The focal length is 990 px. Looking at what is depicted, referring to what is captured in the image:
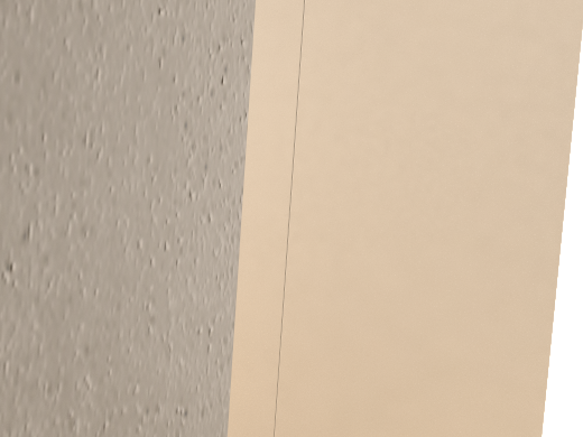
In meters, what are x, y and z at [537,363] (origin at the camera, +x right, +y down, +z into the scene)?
(0.68, 0.40, 2.85)

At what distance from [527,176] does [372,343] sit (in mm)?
674

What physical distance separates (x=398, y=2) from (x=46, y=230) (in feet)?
8.66

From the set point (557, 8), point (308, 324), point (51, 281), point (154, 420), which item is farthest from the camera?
point (308, 324)

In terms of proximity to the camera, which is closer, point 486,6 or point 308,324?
point 486,6

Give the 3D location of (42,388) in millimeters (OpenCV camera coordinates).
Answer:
(-91, 62, 360)

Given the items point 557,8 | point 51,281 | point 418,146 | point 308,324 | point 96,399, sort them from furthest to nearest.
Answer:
point 308,324 → point 418,146 → point 557,8 → point 96,399 → point 51,281

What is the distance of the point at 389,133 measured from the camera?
293 cm

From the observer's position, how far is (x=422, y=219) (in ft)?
9.60

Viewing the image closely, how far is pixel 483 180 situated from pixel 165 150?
250 cm

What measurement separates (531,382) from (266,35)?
1.28 m

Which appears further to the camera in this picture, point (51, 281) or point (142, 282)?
point (142, 282)

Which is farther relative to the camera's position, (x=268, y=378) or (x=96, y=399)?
(x=268, y=378)

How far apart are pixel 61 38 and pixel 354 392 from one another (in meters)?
2.79

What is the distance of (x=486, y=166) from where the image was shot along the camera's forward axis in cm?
284

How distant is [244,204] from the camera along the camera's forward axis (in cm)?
313

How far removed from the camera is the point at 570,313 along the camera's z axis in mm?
3221

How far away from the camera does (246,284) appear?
3158mm

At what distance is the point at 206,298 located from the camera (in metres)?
0.48

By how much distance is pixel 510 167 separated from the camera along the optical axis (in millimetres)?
2819

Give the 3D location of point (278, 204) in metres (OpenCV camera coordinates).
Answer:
(-0.04, -0.04, 3.09)

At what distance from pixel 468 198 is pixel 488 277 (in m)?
0.23

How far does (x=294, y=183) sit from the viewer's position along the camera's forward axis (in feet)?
10.0
